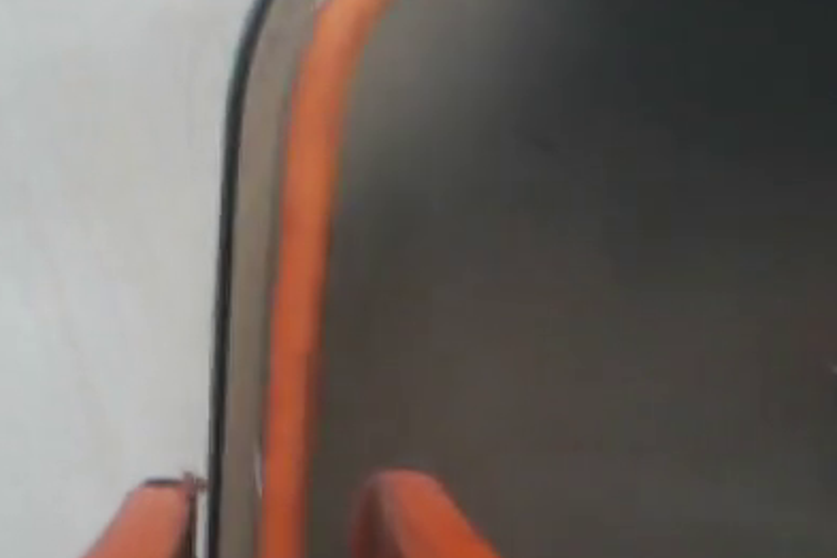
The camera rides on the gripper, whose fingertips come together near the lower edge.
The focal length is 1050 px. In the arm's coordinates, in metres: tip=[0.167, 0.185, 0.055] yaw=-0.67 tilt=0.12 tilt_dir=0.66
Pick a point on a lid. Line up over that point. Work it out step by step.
Lid: pixel (618, 233)
Going straight down, the gripper lands at: (278, 413)
Offset right in the image ≈ 0.059 m
Offset up in the image ≈ 0.025 m
Image right, in the arm's axes = (cos(yaw), sin(yaw)) = (cos(-0.67), sin(-0.67)) = (0.784, -0.621)
Image up, in the arm's axes = (-sin(yaw), cos(yaw)) = (0.621, 0.784)
Move = offset right · image right + offset up · image up = 0.059 · (0.784, -0.621) + 0.025 · (0.621, 0.784) = (0.062, -0.017) m
Goal = tip + move = (0.167, 0.185) + (0.062, -0.017) = (0.229, 0.168) m
Distance to move = √(0.062² + (-0.017)²) = 0.064 m
Lined up before moving (within 0.02 m)? 0.064 ≥ 0.02, so no
